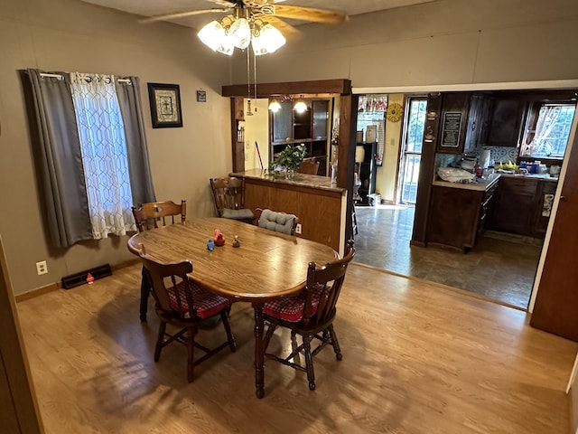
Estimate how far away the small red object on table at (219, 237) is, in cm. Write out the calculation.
Endpoints: (218, 229), (218, 246)
Physical span ≈ 13.6 cm
Apparent span = 246 - 229 = 17 px
Focal length ≈ 350 px
Depth = focal length · physical span / apparent span = 350 · 13.6 / 17 = 280.0 cm
